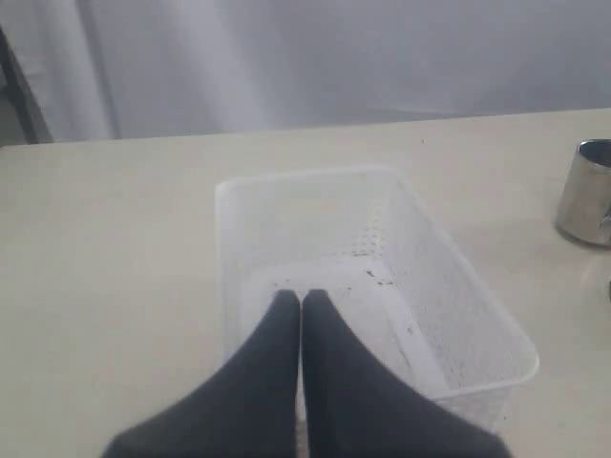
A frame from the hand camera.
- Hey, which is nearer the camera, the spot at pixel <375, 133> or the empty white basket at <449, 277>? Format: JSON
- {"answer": "empty white basket at <449, 277>"}
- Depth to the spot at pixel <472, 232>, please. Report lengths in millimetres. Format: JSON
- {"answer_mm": 459}
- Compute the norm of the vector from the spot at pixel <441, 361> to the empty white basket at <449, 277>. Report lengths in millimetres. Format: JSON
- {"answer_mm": 59}
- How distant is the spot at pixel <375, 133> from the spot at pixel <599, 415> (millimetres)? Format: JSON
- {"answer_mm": 456}
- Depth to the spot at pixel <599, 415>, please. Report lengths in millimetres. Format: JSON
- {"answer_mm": 292}
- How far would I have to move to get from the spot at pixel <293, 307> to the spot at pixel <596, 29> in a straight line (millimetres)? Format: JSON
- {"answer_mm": 872}
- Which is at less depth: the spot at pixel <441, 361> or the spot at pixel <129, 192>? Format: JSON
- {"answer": "spot at pixel <441, 361>"}
